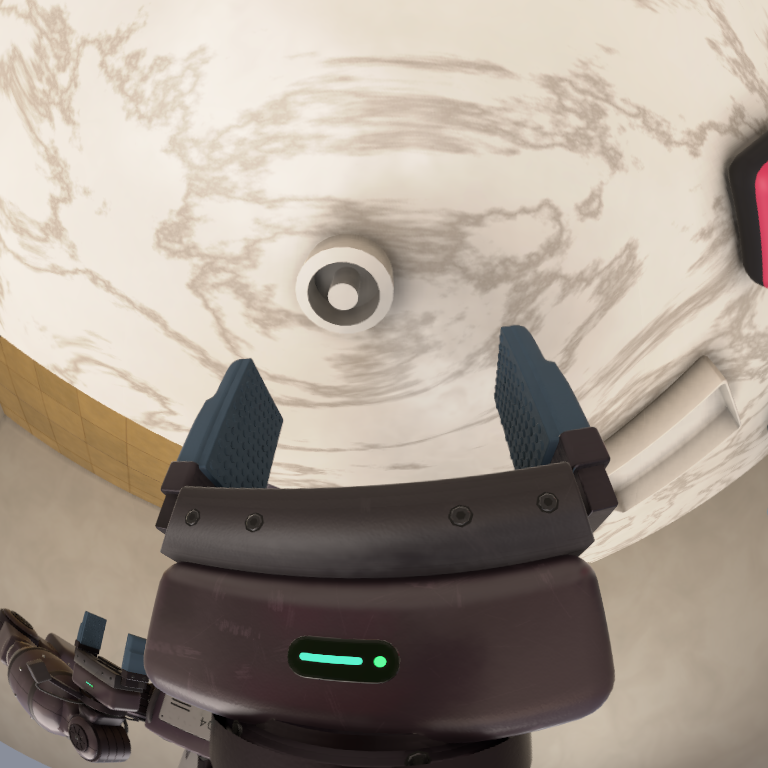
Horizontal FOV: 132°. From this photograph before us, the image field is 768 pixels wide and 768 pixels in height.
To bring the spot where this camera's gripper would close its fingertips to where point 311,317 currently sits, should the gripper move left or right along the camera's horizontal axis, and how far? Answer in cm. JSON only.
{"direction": "left", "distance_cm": 4.4}

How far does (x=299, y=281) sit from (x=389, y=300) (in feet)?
0.18

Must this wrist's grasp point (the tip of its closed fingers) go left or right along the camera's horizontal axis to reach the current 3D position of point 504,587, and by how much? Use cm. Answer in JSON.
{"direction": "right", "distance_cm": 2.3}

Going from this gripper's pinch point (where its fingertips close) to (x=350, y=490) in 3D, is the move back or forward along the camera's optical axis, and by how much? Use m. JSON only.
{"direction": "back", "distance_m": 0.064}

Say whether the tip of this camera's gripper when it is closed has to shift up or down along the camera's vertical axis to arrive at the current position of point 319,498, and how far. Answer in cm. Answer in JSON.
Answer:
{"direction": "down", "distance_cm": 2.6}

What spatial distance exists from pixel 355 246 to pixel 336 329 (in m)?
0.06

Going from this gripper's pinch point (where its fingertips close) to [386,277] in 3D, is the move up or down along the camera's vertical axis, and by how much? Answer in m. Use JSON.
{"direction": "up", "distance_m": 0.060}

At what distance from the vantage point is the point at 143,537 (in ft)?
6.72

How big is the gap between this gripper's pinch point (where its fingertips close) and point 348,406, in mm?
172

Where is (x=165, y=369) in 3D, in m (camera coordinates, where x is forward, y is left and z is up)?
(0.269, 0.208, 0.014)

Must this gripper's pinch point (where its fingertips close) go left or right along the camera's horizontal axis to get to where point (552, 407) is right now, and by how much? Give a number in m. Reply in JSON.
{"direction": "right", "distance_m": 0.048}

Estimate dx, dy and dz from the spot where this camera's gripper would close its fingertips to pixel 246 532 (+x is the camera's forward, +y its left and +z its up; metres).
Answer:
(-0.069, 0.027, -0.034)

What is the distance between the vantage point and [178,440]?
1.141 feet

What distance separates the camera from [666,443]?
0.35 meters

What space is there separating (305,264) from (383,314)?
0.188 feet

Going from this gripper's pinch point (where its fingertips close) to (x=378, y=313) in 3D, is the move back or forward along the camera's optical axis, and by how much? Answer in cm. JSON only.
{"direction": "forward", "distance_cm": 7.1}

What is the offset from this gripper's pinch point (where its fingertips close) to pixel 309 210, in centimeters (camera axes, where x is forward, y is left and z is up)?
(4.9, 4.3, 10.4)

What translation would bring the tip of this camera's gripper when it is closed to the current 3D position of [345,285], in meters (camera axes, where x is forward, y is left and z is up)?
(0.054, 0.020, 0.055)

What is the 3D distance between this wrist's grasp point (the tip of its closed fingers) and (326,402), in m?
0.17

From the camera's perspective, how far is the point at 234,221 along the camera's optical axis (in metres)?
0.18
